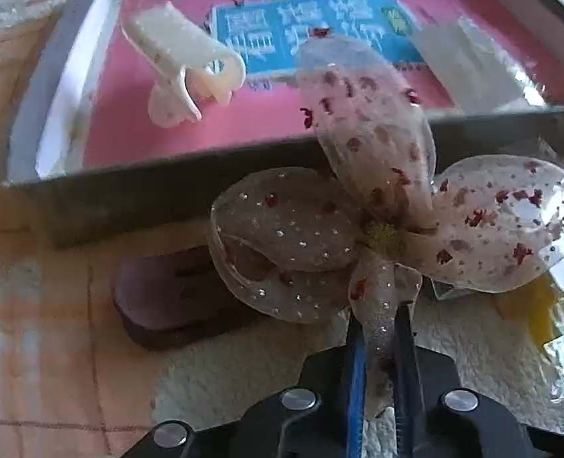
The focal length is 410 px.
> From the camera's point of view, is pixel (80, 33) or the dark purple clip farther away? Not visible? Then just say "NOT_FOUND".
pixel (80, 33)
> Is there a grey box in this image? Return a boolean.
true
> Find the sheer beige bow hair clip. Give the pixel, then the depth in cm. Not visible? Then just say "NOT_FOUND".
(378, 211), 11 centimetres
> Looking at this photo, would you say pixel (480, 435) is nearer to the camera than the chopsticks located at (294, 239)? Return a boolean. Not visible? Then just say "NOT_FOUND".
NOT_FOUND
